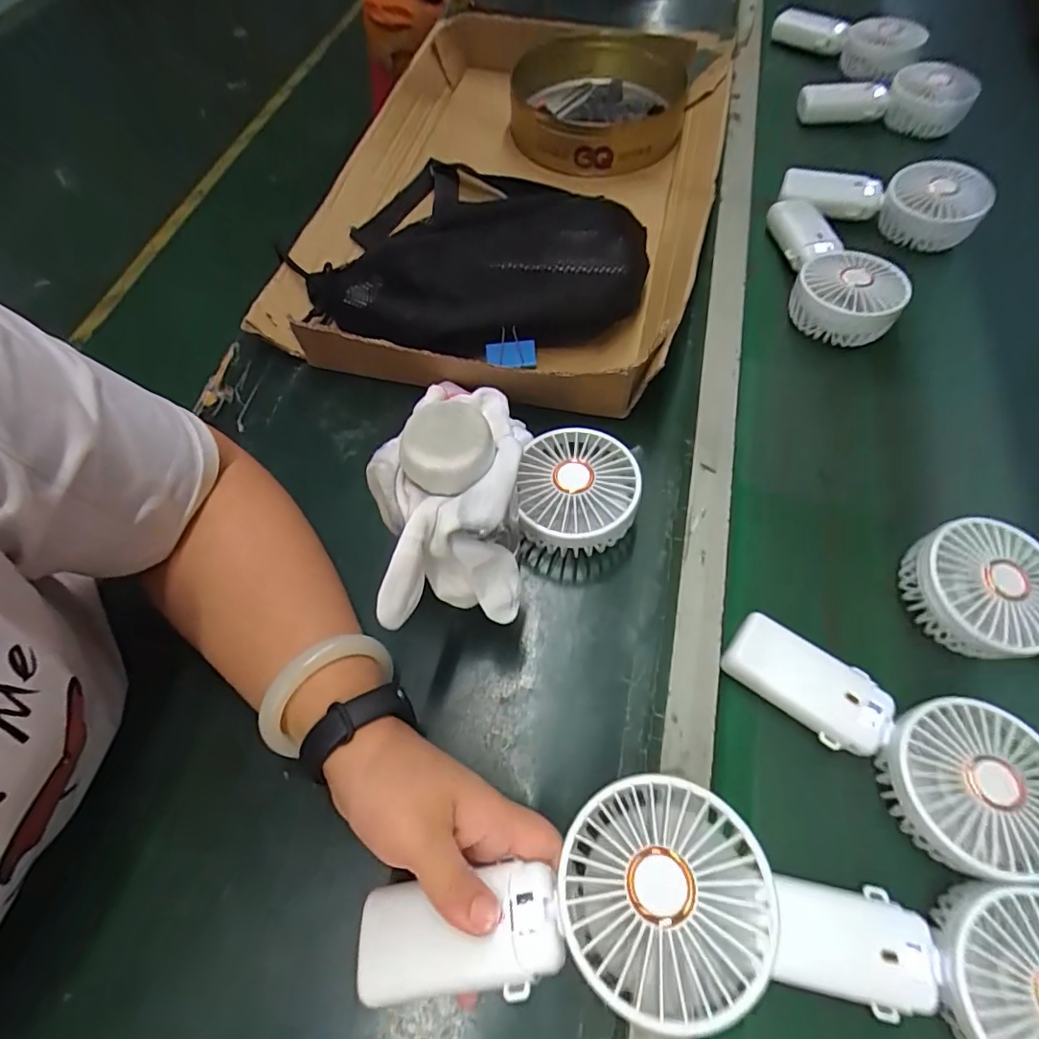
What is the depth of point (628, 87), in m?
0.579
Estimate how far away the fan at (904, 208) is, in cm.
55.8
